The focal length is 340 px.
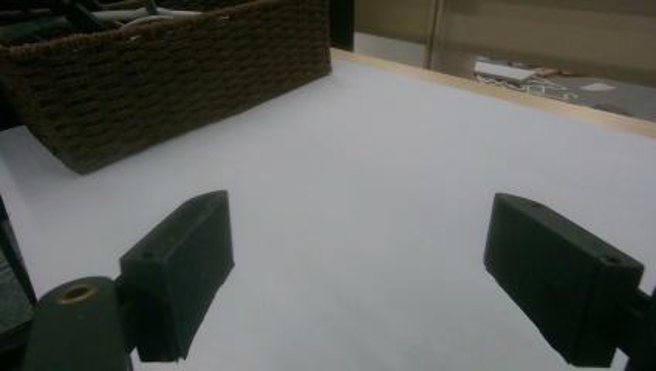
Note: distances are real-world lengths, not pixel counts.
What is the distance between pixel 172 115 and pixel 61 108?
0.333 feet

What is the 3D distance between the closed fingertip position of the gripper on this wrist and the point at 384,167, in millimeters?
225

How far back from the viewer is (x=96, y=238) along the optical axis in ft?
0.90

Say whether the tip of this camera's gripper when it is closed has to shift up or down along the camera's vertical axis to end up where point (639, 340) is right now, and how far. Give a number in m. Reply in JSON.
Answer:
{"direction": "down", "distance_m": 0.023}

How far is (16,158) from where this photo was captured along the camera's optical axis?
0.38m

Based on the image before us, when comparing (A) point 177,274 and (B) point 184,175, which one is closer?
(A) point 177,274

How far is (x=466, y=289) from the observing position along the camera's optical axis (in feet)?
0.72

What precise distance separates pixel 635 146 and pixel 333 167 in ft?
1.00

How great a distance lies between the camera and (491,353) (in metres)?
0.19

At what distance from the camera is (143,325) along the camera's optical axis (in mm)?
66

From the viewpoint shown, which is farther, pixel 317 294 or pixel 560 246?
pixel 317 294

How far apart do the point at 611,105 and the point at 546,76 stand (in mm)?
464

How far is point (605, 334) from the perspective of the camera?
2.71 inches

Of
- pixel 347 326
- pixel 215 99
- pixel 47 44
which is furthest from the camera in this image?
pixel 215 99

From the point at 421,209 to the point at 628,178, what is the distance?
0.633 ft

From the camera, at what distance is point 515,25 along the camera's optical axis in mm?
1435

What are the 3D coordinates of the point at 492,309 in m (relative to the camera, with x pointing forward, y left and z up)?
(0.206, -0.102, -0.077)

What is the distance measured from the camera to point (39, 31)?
0.43 metres

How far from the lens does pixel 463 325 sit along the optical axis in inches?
7.87

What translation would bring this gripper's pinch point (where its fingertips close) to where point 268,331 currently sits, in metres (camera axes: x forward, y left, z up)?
(0.092, 0.045, -0.083)

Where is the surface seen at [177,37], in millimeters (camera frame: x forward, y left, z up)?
(355, 159, 157)

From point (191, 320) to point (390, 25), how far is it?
2.04 meters

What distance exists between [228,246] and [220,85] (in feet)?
1.18

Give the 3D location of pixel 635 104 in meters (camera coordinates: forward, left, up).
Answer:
(1.685, -1.552, 0.408)

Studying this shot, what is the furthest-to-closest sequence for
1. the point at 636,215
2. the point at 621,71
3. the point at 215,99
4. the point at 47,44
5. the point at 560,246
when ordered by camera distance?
the point at 621,71, the point at 215,99, the point at 47,44, the point at 636,215, the point at 560,246

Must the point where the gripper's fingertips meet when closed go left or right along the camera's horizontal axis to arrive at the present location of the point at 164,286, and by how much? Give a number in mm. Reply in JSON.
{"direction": "left", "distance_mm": 40}

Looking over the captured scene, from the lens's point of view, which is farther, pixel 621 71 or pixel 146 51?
pixel 621 71
